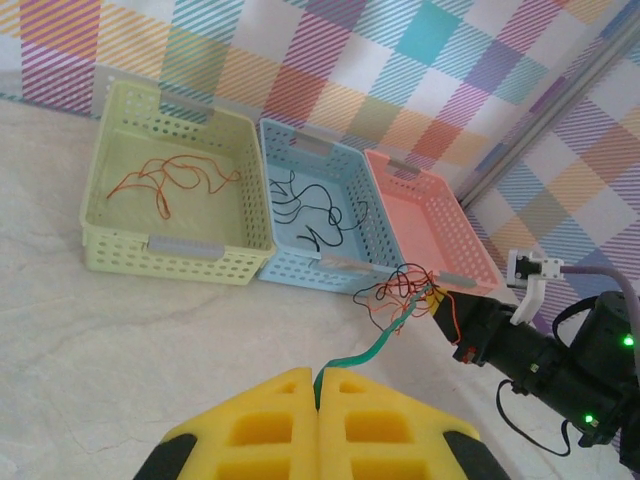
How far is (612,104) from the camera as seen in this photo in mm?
772

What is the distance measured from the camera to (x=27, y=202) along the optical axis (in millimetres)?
456

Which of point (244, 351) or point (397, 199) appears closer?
point (244, 351)

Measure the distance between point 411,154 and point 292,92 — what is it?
324 mm

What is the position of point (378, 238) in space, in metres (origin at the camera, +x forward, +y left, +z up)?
(0.635, -0.104, 0.005)

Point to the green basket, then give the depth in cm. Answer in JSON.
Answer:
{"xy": [181, 262], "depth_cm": 44.9}

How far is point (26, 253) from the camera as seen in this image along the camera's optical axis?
41.6cm

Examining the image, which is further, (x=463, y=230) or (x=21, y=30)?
(x=463, y=230)

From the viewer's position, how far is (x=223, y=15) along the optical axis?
562mm

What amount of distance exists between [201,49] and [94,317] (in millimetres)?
416

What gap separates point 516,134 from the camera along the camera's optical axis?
0.904 metres

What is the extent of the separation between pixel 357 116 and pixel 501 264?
0.509 meters

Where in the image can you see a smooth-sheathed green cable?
[375, 345]

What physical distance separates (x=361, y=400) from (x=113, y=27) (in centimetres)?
63.3

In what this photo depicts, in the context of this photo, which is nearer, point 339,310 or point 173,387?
point 173,387

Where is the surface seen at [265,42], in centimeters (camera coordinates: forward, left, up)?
(60.6, 7.6, 30.9)

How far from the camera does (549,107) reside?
0.851m

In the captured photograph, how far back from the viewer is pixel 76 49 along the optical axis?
544mm

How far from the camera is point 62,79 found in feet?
1.866
